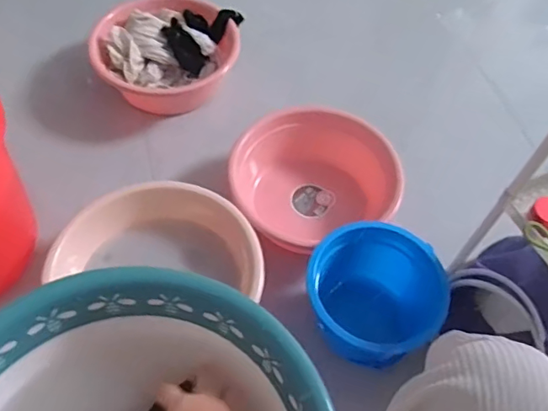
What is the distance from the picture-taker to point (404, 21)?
78.05 inches

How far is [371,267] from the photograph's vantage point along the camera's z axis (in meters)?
0.838

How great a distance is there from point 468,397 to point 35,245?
810 mm

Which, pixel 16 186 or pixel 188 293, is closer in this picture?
pixel 188 293

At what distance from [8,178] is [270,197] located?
455 mm

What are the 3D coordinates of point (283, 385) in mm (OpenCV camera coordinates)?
(8, 163, 474)

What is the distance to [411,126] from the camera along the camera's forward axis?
2.198 metres

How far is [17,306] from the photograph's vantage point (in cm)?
48.0

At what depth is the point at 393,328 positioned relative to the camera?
815 millimetres

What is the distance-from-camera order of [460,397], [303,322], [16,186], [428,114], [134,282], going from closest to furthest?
[460,397]
[134,282]
[16,186]
[303,322]
[428,114]

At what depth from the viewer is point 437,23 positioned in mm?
2047

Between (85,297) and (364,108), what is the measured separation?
1.752m

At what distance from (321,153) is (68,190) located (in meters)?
0.479

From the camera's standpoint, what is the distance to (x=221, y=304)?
0.500 m

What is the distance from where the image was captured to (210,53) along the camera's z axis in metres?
1.132

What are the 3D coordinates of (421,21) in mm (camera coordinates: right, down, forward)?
(559, -697, 1979)

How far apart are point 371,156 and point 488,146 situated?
116.5cm

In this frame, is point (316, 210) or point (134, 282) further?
point (316, 210)

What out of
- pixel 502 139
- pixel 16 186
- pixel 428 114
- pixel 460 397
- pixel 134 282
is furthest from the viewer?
pixel 428 114

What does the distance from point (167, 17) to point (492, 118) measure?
4.601ft

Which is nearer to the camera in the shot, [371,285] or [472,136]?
[371,285]

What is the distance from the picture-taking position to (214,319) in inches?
20.11

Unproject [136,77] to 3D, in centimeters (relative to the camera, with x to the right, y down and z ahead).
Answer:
(-28.7, -26.8, 109.1)
